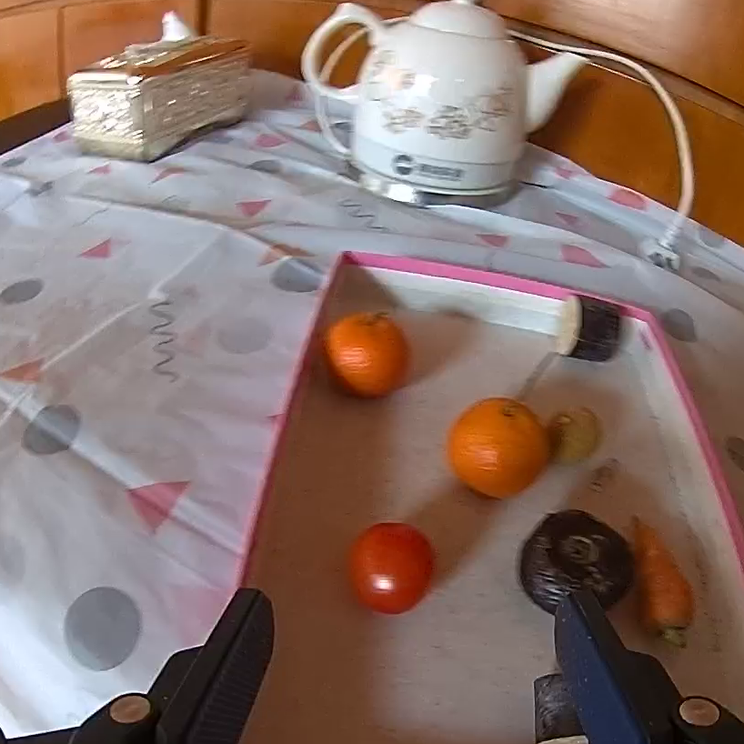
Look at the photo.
Comparing the real sizes of the tomato at (388,566) and the dark round fruit at (570,549), the larger is the dark round fruit.
The vertical direction in the picture that takes the tomato at (388,566) to the white kettle at (449,98) is up.
Pushing the dark round fruit at (570,549) to the white kettle at (449,98) moves it, in depth from the camera, farther
Pushing the white kettle at (449,98) to the tomato at (388,566) moves it, in depth from the camera, closer
